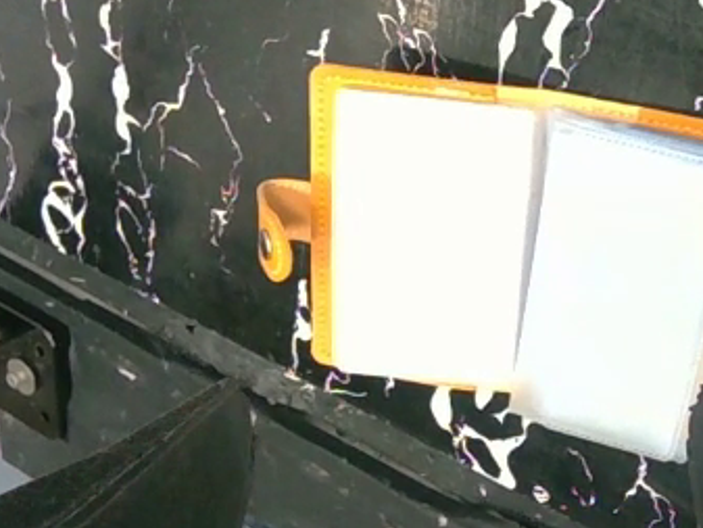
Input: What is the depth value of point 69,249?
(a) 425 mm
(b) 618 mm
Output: (a)
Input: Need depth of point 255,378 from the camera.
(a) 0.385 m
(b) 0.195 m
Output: (a)
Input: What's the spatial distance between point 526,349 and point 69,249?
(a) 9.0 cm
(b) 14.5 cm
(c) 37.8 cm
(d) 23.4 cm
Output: (d)
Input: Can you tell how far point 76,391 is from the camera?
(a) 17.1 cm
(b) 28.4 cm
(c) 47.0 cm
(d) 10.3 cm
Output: (c)
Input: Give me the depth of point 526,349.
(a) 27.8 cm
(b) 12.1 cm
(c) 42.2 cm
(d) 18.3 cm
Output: (a)
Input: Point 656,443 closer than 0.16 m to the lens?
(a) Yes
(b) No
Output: (b)
